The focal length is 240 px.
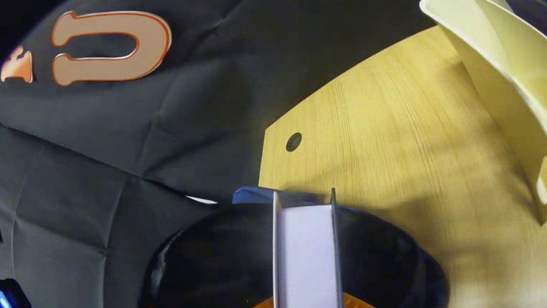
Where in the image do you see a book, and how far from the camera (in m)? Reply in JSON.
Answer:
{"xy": [307, 295], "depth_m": 0.098}

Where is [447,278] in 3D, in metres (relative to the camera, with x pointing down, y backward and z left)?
(0.153, -0.172, -0.201)

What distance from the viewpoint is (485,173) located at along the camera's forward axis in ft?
0.640

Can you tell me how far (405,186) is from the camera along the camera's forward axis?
0.285 metres

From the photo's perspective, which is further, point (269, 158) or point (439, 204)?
point (269, 158)

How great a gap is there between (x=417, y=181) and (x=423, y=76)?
0.233 meters

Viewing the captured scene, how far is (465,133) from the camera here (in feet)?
0.786

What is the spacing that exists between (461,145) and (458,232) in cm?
13.3

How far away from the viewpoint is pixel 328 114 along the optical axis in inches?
20.14

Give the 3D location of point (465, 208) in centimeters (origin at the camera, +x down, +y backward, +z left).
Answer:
(6.1, -19.9, -22.9)

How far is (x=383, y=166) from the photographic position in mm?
333

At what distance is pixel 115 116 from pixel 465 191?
76.5cm

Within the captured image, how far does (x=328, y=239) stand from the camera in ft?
0.397

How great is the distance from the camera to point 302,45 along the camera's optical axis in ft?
1.494

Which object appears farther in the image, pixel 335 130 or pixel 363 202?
pixel 335 130

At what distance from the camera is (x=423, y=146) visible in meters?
0.290

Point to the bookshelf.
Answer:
[530, 78]

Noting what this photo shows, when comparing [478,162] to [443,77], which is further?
[443,77]

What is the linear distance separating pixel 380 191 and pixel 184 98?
1.667 feet
